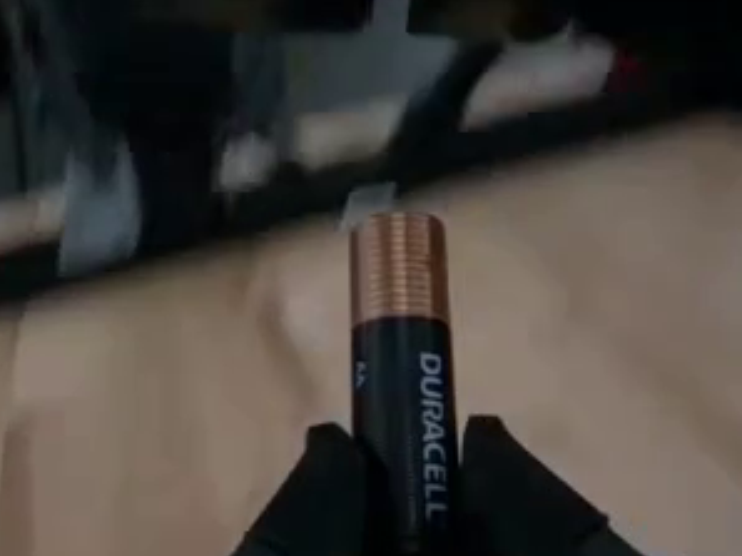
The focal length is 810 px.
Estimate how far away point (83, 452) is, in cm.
36.3
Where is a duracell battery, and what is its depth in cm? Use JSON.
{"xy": [402, 405], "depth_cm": 9.8}
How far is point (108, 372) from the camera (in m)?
0.416
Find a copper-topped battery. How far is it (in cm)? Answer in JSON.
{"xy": [397, 243], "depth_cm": 10.9}
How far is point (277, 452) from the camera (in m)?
0.337
